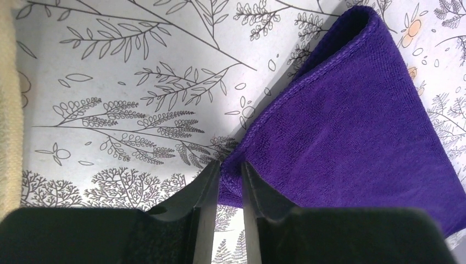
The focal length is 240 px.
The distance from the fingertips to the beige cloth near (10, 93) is 10.7 centimeters.
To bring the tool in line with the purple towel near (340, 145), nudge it right.
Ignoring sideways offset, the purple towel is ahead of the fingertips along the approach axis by 2.9 centimeters.
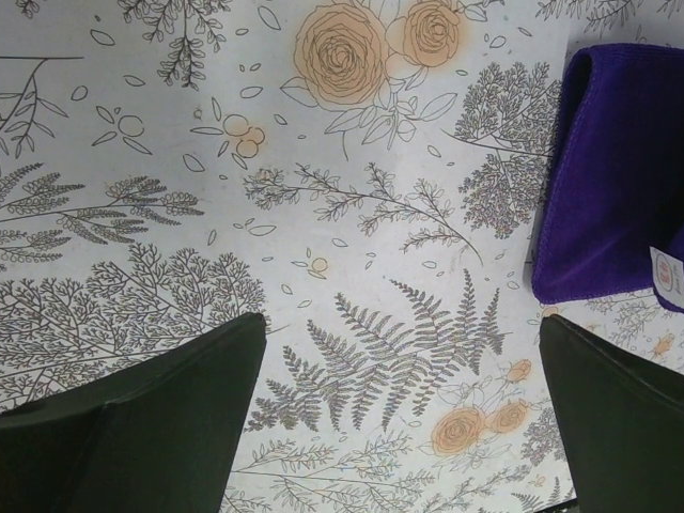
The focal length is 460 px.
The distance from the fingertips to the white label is 17.7 centimeters.
